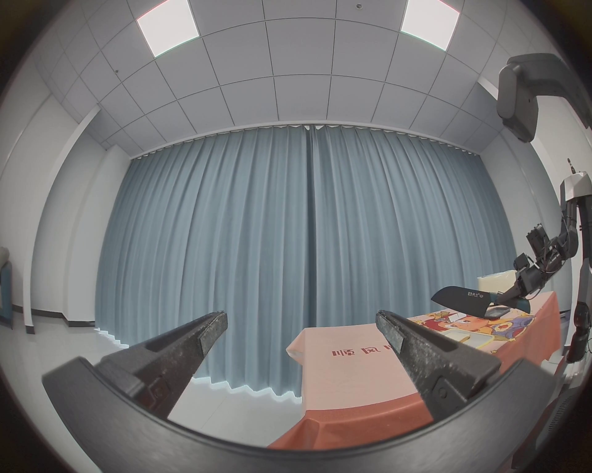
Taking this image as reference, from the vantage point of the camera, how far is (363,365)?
306mm

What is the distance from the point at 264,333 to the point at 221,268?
662mm

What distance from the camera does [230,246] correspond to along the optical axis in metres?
1.384

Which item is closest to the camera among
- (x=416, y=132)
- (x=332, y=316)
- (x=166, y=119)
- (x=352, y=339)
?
(x=352, y=339)

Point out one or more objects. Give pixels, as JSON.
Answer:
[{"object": "black knife", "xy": [464, 298]}]

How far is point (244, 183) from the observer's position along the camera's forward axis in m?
1.557

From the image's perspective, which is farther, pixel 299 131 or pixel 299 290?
pixel 299 131

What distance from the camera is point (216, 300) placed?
4.055 feet

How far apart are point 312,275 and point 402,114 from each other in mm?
2283

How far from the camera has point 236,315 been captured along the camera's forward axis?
3.915ft

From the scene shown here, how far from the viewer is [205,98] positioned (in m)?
1.371

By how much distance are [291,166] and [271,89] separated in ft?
3.110

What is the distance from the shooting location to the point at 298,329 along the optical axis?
3.650 ft

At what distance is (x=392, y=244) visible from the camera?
131.4cm

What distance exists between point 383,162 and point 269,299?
1.845 meters

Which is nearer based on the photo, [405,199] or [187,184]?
[405,199]

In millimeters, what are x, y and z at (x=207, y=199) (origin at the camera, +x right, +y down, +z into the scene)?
(-922, -377, 1530)

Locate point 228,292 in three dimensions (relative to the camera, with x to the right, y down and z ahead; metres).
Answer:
(-0.562, 0.481, 1.253)
